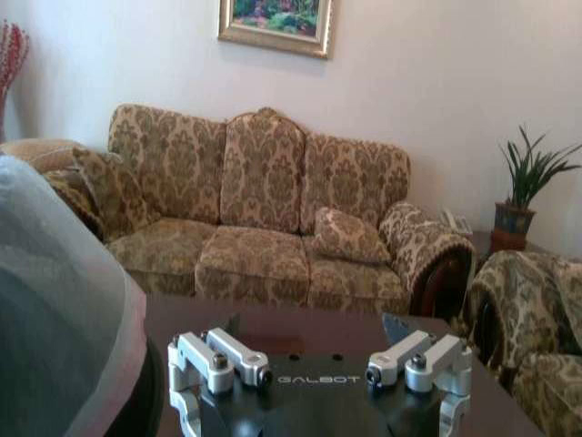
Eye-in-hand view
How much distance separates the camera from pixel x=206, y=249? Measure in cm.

Somewhere near 153.5 cm.

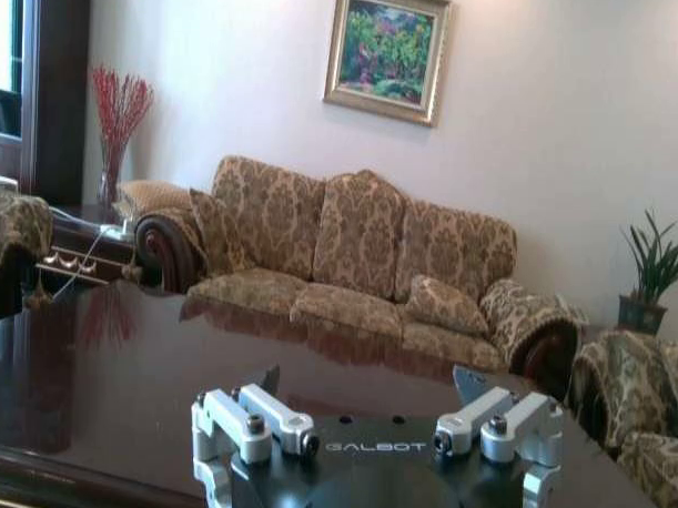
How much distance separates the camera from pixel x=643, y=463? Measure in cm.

Somewhere near 122.5 cm.

